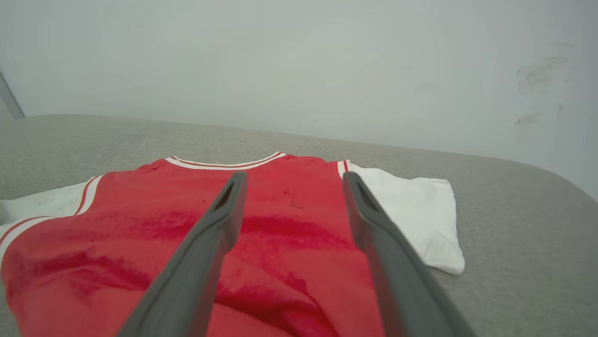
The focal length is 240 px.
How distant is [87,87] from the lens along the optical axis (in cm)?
64.3

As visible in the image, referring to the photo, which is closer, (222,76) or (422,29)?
(422,29)

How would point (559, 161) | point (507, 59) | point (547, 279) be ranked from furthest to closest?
1. point (559, 161)
2. point (507, 59)
3. point (547, 279)

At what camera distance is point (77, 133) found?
1.295 feet

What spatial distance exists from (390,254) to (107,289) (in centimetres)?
19.4

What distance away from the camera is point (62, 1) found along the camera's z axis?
52.6 centimetres

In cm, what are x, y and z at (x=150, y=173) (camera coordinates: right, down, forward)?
(-17.8, 0.6, 28.2)

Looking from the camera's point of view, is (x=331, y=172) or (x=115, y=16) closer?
(x=331, y=172)

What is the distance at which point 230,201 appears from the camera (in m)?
0.089

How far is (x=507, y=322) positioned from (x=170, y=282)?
9.10 inches

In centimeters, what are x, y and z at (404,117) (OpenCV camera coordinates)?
(23.2, -11.2, 52.9)

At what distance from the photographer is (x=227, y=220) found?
83mm

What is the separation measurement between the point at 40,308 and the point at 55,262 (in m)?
0.033

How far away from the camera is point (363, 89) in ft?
1.689

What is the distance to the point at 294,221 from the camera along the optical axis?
218mm

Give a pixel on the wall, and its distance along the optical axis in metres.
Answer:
(294, 54), 0.503 metres

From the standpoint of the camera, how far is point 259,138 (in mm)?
404

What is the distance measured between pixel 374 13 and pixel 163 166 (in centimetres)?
44.7
